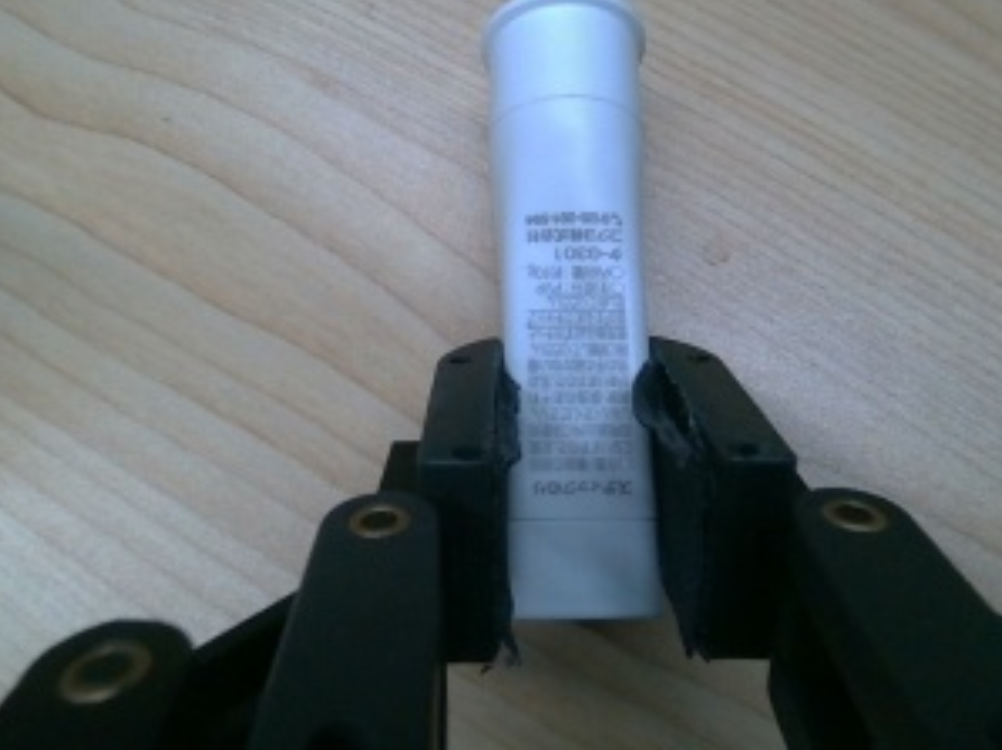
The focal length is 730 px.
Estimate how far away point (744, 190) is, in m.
0.13
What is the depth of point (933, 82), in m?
0.13
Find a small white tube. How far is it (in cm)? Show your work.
Location: (566, 35)
Endpoints: (504, 305), (639, 301)
Apparent size = √((639 - 504)² + (305 - 301)²) = 135 px
True size ≈ 1.5 cm
Distance = focal length × true size / apparent size = 730 × 1.5 / 135 = 8.1 cm
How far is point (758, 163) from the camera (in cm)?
12.9
